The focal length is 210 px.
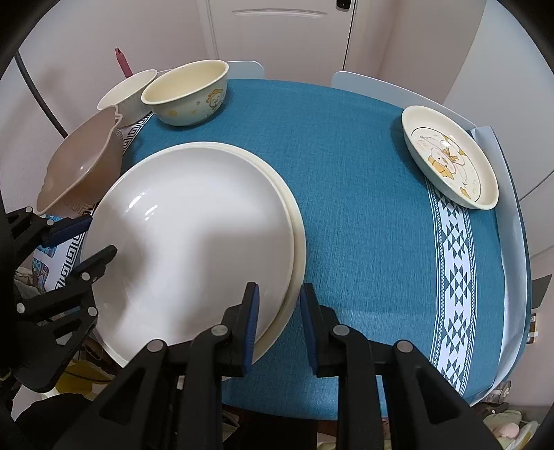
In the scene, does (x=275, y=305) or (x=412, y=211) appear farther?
(x=412, y=211)

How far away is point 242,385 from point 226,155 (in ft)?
0.569

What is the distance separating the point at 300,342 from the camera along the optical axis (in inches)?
5.53

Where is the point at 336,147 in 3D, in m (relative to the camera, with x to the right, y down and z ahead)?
(0.062, -0.092, 0.203)

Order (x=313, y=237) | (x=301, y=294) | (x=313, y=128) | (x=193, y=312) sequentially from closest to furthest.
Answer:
(x=301, y=294), (x=193, y=312), (x=313, y=237), (x=313, y=128)

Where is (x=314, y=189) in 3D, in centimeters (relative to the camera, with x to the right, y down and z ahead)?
(3.3, -4.1, 18.5)

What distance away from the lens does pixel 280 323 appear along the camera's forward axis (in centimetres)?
11.2

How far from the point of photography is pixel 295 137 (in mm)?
208

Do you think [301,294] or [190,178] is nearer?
[301,294]

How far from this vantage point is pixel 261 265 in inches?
5.42

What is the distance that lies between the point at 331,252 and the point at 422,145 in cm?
19.7

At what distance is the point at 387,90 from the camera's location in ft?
0.721

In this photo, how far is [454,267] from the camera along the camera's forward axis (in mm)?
154

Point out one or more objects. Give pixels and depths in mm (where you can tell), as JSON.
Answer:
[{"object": "cream plate", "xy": [299, 242], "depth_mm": 126}, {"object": "large white plate", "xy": [194, 238], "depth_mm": 154}, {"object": "pink stick", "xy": [124, 62]}, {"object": "white patterned band", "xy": [450, 260]}, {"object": "small white bowl", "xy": [126, 95]}, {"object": "round table", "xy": [364, 207], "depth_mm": 178}]

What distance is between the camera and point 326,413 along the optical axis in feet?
0.384

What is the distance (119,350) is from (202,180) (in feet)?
0.481

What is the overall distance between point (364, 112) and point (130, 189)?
11.09 inches

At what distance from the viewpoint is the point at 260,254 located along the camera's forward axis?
0.140 meters
